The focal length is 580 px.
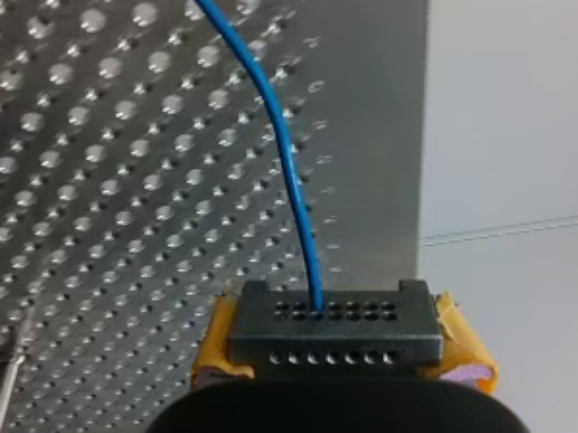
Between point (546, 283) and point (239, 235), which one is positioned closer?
point (239, 235)

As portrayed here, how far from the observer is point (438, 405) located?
7.9 centimetres

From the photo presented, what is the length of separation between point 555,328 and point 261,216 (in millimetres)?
937

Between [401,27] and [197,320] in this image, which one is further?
[197,320]

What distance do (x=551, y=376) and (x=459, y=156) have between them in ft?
1.410

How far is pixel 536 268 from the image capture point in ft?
3.865

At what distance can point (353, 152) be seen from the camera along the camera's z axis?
0.284m

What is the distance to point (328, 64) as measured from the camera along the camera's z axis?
9.91 inches

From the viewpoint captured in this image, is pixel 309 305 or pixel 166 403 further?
pixel 166 403

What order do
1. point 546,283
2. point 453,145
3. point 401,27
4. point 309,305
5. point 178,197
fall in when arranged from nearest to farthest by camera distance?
point 309,305 → point 401,27 → point 178,197 → point 453,145 → point 546,283

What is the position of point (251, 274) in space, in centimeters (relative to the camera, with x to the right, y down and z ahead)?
(-2.2, 3.3, 33.5)

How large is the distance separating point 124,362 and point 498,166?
3.000 ft

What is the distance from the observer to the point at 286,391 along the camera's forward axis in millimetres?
82

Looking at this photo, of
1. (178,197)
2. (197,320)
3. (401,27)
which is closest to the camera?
(401,27)

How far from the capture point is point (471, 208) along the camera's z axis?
1182 mm

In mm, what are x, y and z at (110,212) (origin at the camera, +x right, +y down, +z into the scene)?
(-89, -2, 297)

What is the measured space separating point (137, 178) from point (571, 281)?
108.0 cm

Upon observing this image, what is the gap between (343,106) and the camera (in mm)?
266

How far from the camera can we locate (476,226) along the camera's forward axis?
121.5 cm

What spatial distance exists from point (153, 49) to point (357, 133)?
0.322ft

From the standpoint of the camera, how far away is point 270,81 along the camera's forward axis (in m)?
0.255

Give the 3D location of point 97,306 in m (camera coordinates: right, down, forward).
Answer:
(-0.110, 0.052, 0.342)

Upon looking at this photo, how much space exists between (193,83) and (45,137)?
0.071 m
